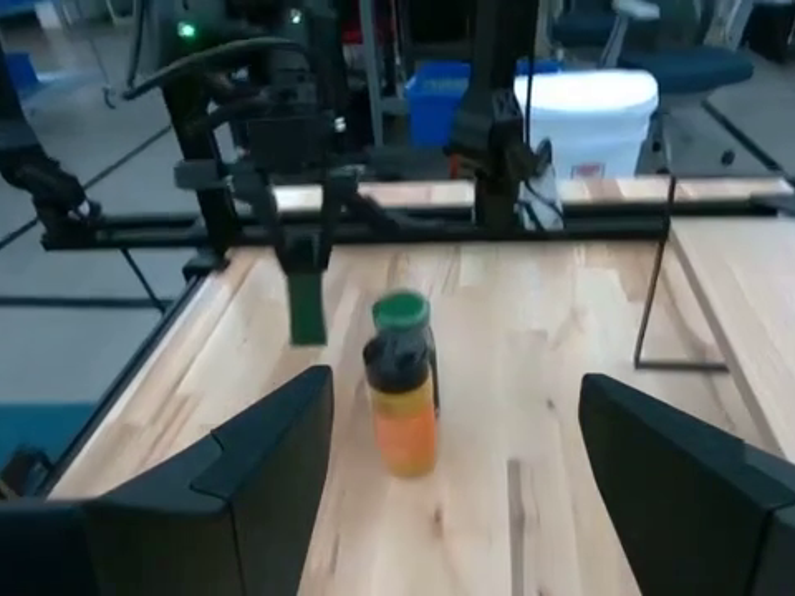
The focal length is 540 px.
how far the tin at (307, 302) from gripper fingers
14 inches
